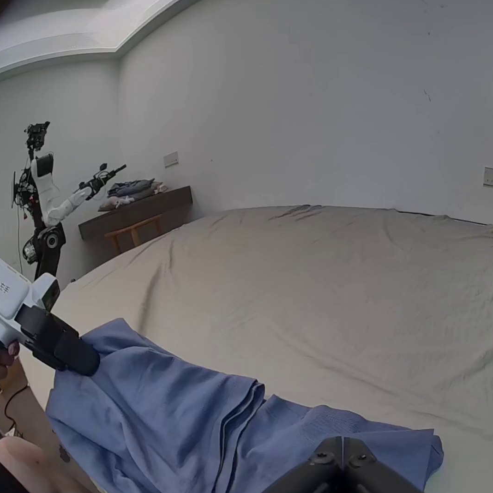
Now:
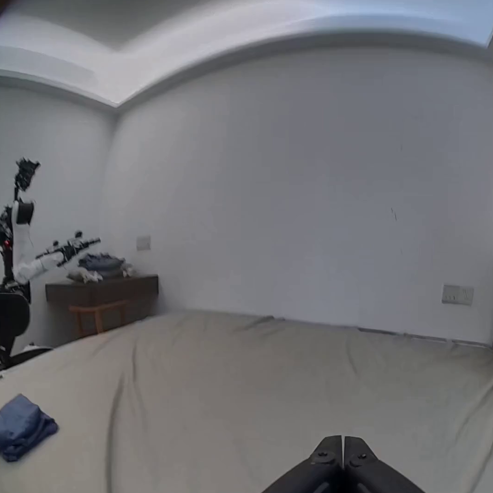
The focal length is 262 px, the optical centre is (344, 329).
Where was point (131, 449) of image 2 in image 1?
[164, 317]
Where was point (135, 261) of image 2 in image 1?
[165, 177]
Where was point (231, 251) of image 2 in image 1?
[261, 148]
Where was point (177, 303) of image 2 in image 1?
[212, 207]
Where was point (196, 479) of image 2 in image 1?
[222, 327]
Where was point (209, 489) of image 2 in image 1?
[234, 334]
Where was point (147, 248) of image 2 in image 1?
[175, 163]
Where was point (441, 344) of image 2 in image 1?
[482, 227]
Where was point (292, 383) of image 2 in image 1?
[325, 250]
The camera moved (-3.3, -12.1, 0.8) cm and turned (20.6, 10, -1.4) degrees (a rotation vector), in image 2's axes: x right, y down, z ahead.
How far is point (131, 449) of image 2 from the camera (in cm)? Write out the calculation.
In image 1: (164, 317)
Lens distortion: too large to triangulate
Depth ≈ 36.9 cm
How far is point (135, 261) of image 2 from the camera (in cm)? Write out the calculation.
In image 1: (165, 177)
Lens distortion: too large to triangulate
Depth ≈ 157.9 cm
